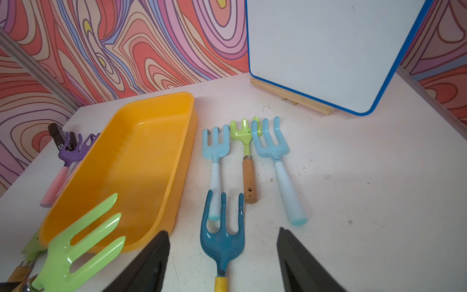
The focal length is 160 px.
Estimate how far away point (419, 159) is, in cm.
27.1
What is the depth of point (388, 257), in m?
0.212
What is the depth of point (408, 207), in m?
0.237
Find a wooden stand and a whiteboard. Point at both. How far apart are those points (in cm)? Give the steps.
Wooden stand: at (286, 94), depth ≈ 38.6 cm
Whiteboard: at (326, 49), depth ≈ 28.3 cm
Gap in the image plane ≈ 5.4 cm
Depth gap = 38.6 - 28.3 = 10.3 cm
Total distance = √(gap in the image plane² + depth gap²) = √(5.4² + 10.3²) = 11.6 cm
